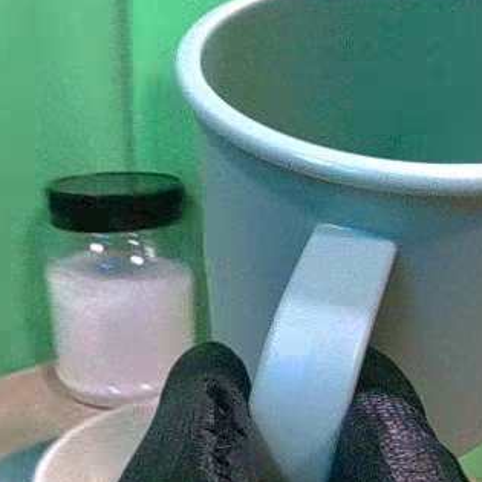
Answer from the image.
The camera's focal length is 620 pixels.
**Give your best guess for how wide the mug handle at 303,366 is. [millimeters]**
About 12 mm

**Length of the mug handle at 303,366, in millimeters?**
About 33 mm

